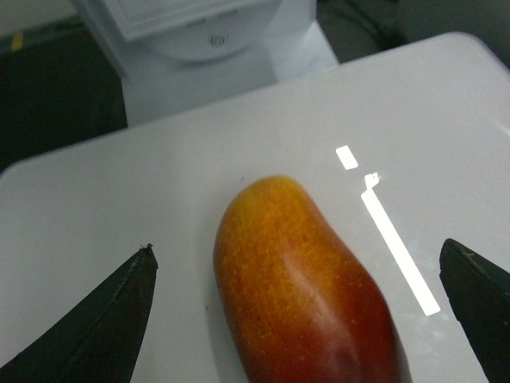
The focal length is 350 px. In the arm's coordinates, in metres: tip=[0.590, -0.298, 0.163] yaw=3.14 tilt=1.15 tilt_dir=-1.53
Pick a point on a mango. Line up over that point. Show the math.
Mango: at (309, 318)
Going straight down, the gripper lands at: (298, 290)
Gap right in the picture ~ 0.003 m
Gap up in the picture ~ -0.010 m
Picture right, in the arm's axes = (cos(yaw), sin(yaw)) = (cos(3.14), sin(3.14)) = (-1.000, 0.002)
Picture up, in the arm's axes = (-sin(yaw), cos(yaw)) = (-0.002, -1.000)
Move = gap right * picture right + gap up * picture up = 0.003 * (-1.000, 0.002) + (-0.010) * (-0.002, -1.000) = (-0.003, 0.010) m
Target = tip + move = (0.590, -0.298) + (-0.003, 0.010) = (0.587, -0.288) m
Distance to move = sqrt((-0.003)**2 + 0.010**2) = 0.010 m
Lined up before the move (within 0.02 m)? 0.010 < 0.02, so yes
